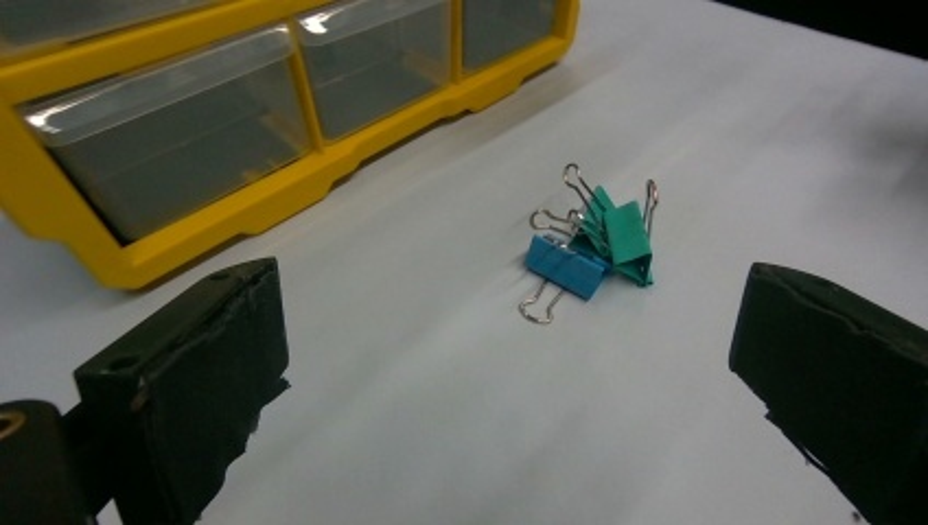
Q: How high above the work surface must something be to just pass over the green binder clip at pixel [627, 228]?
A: 28 mm
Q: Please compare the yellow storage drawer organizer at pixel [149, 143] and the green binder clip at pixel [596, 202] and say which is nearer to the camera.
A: the yellow storage drawer organizer
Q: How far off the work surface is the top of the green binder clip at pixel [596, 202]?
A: 24 mm
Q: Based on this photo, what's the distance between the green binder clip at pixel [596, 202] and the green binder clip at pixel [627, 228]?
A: 27 mm
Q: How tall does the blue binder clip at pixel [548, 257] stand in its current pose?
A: 20 mm
